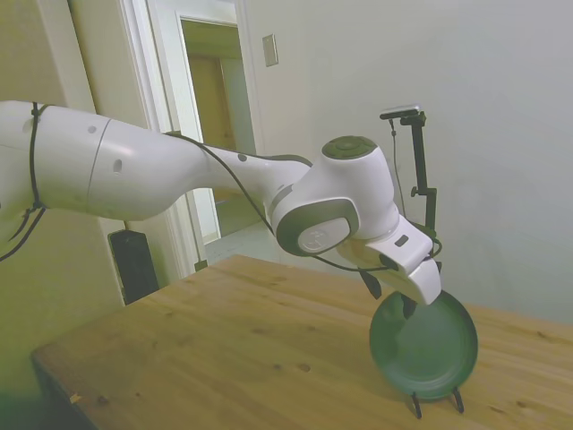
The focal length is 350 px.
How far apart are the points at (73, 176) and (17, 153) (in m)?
0.05
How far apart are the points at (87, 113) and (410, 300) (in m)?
0.51
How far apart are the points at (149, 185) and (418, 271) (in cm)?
36.2
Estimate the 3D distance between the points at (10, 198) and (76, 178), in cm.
6.1
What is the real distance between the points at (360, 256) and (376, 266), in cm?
5.3
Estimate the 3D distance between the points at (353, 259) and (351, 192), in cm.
20.9
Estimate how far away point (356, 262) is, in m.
0.61
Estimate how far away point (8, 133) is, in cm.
32.4
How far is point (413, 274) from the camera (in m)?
0.48
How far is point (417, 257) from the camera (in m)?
0.47
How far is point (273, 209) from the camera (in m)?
0.48
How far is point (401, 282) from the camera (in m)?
0.53
